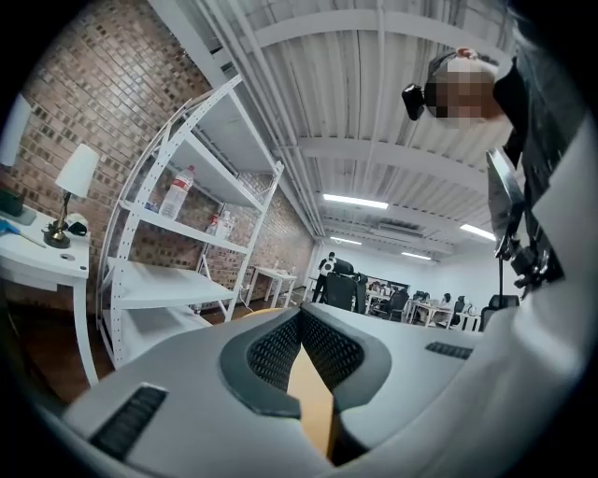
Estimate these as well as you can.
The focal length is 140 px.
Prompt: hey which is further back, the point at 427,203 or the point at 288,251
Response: point at 288,251

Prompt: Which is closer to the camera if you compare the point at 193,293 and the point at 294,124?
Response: point at 193,293

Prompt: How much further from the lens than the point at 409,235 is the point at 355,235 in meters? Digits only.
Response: 1.28

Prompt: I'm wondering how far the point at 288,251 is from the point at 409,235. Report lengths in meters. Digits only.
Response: 3.40

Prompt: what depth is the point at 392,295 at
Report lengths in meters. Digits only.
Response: 2.65

